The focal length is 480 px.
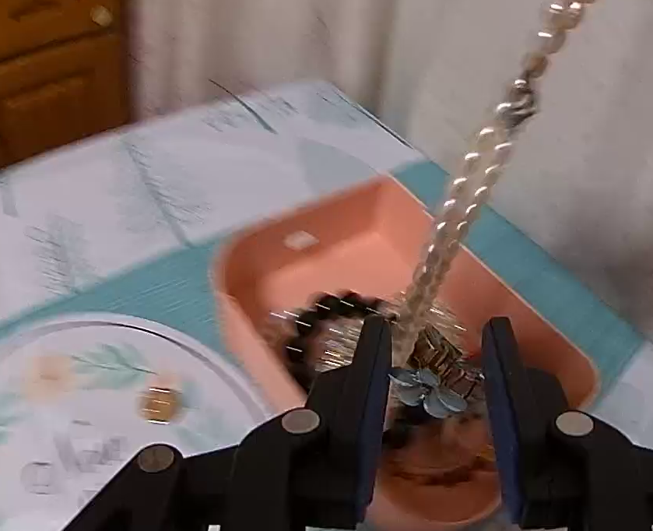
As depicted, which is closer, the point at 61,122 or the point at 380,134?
the point at 380,134

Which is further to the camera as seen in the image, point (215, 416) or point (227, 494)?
point (215, 416)

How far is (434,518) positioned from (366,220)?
190 millimetres

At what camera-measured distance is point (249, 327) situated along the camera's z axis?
0.20 metres

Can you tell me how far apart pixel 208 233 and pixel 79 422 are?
145 millimetres

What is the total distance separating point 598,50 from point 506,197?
0.14 m

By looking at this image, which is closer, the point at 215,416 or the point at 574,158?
the point at 215,416

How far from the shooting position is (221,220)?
0.31 meters

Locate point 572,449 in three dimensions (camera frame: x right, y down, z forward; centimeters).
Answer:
(3.9, 3.2, 6.9)

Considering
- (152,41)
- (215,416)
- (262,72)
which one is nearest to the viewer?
(215,416)

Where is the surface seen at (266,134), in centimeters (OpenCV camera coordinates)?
(-5.2, -10.6, 38.3)

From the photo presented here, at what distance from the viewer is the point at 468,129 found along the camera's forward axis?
34.5cm

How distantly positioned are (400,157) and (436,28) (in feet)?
0.36

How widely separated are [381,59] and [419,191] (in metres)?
0.17

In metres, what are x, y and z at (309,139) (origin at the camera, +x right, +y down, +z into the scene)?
(-0.016, -0.102, 0.387)

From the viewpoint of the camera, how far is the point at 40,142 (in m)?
0.78

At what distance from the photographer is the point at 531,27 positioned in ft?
0.84

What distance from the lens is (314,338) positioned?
243mm

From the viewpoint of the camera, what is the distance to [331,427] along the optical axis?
0.09 m

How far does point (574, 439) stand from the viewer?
0.07 metres

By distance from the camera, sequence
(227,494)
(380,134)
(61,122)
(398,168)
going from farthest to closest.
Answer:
1. (61,122)
2. (380,134)
3. (398,168)
4. (227,494)

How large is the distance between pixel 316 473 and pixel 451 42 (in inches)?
12.83

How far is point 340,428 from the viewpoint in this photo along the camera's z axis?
0.09 m
